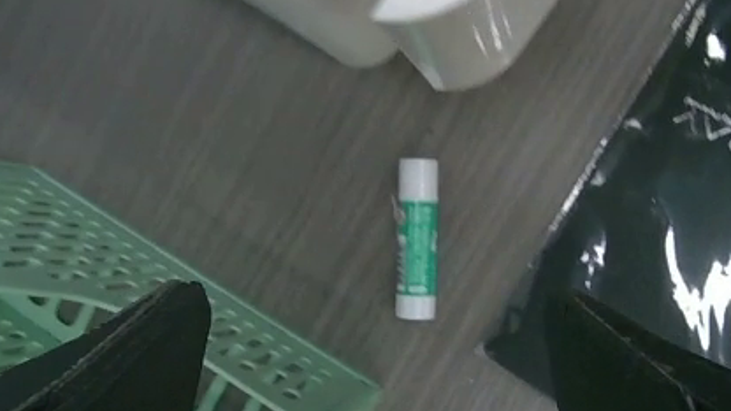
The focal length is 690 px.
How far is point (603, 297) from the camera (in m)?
0.336
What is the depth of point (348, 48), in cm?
33.3
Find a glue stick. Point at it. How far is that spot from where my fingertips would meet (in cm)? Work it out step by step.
Where the fingertips would meet: at (374, 299), depth ≈ 14.9 cm
Glue stick: at (417, 194), depth ≈ 34.5 cm
Forward = object depth − fingertip depth = 34.5 − 14.9 = 19.6 cm
Right of the fingertips ≈ 1.7 cm
Down from the fingertips ≈ -2.8 cm
Total distance = √(forward² + right² + down²) = √(19.6² + 1.7² + (-2.8)²) = 19.9 cm
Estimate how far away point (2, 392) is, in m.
0.085
